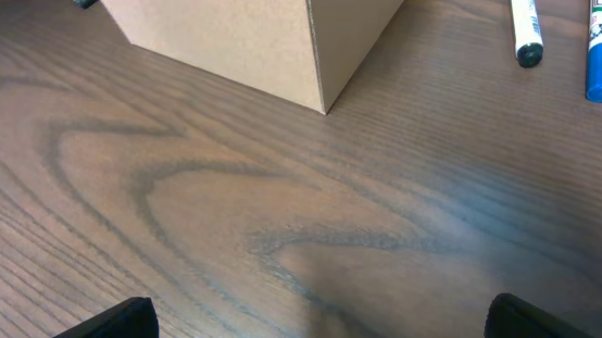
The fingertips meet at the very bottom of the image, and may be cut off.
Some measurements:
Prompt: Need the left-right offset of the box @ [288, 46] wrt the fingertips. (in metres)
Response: left by 0.017 metres

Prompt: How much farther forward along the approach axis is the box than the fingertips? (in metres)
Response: approx. 0.142 metres

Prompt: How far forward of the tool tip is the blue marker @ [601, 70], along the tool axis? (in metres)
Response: approx. 0.157 metres

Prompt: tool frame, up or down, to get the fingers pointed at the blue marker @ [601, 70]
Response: up

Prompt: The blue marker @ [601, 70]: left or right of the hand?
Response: right

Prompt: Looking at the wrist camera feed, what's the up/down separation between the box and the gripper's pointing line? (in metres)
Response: up by 0.064 metres

